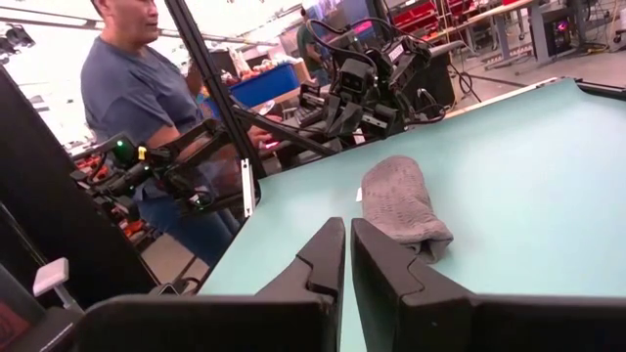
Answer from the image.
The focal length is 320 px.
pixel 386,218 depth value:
392 millimeters
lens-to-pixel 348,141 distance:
947 millimeters
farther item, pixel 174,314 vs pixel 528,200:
pixel 528,200
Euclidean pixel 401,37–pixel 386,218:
572 millimeters
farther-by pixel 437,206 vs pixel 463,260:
117 millimeters
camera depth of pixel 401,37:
783 millimeters
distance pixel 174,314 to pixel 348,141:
929 millimeters
